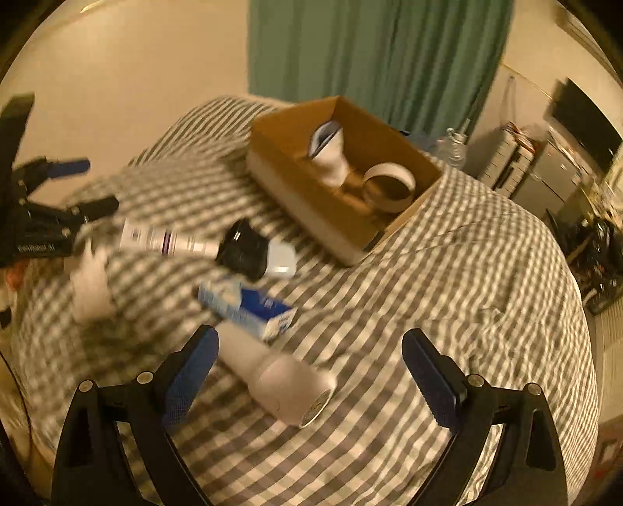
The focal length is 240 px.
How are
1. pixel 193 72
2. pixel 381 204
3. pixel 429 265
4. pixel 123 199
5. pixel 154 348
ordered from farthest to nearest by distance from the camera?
pixel 193 72 → pixel 381 204 → pixel 429 265 → pixel 123 199 → pixel 154 348

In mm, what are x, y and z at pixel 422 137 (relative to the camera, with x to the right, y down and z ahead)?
(889, -981, 1586)

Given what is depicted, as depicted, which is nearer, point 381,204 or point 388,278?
point 388,278

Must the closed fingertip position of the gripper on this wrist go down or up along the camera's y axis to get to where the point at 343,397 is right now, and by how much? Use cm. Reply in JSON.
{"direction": "down", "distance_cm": 6.6}

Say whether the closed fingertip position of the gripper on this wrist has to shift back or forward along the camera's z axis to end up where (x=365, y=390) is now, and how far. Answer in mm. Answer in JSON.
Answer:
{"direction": "forward", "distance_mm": 34}

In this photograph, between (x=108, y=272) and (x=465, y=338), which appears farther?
(x=465, y=338)

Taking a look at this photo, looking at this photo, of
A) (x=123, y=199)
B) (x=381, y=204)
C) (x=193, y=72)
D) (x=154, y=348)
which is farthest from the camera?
(x=193, y=72)

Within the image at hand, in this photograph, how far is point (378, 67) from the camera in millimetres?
1506

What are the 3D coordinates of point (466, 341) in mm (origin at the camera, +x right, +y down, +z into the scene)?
(175, 92, 219)

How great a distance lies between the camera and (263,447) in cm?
12.4

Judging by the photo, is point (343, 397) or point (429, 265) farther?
point (429, 265)

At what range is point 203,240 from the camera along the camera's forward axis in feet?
0.82

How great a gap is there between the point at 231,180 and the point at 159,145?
0.32 meters

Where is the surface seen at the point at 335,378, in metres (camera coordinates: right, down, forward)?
(0.019, 0.092, 0.169)

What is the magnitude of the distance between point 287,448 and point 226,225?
0.25m

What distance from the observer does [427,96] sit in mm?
1590

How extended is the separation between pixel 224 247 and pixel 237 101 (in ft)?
1.66

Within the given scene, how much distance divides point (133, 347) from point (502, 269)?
46.2cm

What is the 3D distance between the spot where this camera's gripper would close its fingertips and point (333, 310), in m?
0.12

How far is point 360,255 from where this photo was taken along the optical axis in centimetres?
27.5

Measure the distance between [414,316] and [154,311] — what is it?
26.6cm

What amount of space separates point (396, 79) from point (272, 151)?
223.7cm

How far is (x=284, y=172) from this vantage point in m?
0.27

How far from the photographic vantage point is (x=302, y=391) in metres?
0.13

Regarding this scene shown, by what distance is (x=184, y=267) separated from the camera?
221 mm

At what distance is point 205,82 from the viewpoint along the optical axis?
0.62 metres

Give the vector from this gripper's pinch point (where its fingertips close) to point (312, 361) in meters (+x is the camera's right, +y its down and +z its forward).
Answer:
(0.000, 0.046, 0.056)
